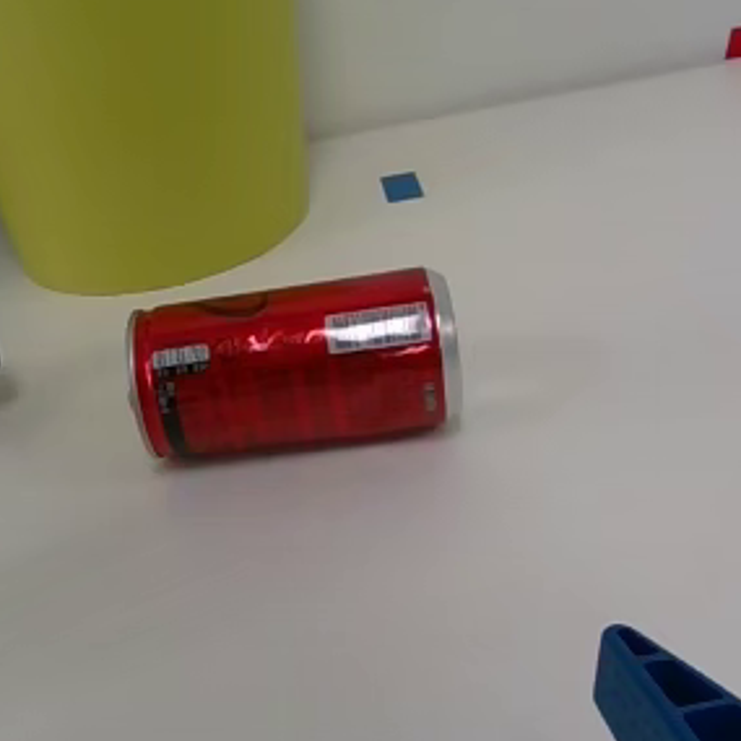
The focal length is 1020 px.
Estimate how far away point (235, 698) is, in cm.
26.3
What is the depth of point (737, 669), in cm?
24.1
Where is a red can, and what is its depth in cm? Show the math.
Position in the image: (380, 354)
Endpoints: (132, 390), (456, 344)
Apparent span = sqrt((456 - 132)^2 + (390 - 344)^2) = 327 px
Actual span ≈ 10.4 cm
Distance = focal length * actual span / apparent span = 1020 * 10.4 / 327 = 32.4 cm
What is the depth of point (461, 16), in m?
0.599
